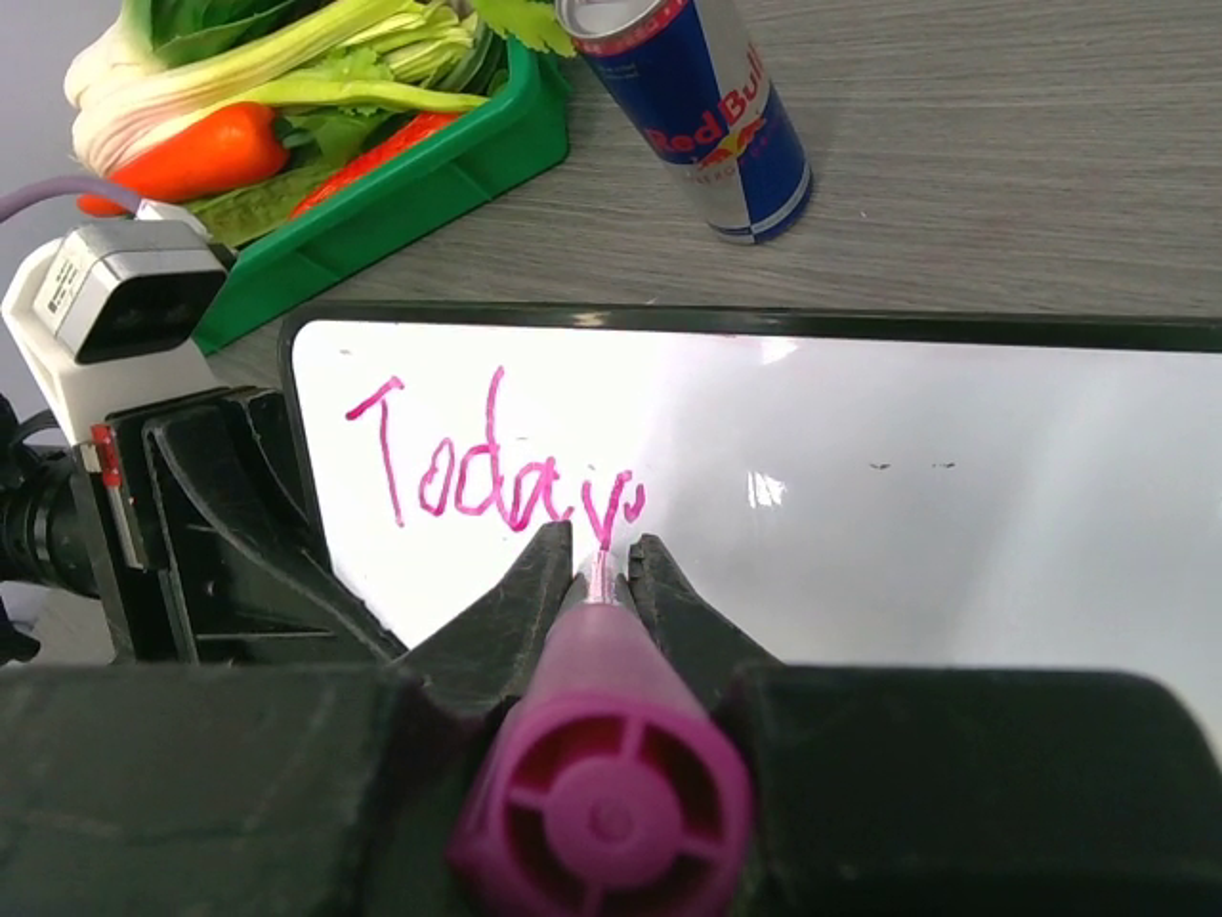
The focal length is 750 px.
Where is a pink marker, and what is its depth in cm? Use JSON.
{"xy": [608, 803], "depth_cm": 4.4}
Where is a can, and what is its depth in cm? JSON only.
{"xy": [680, 65], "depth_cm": 24.2}
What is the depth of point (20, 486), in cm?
26.5
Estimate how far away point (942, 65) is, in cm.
31.7
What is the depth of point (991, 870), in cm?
2.9
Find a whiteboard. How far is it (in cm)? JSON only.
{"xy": [875, 501], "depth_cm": 16.1}
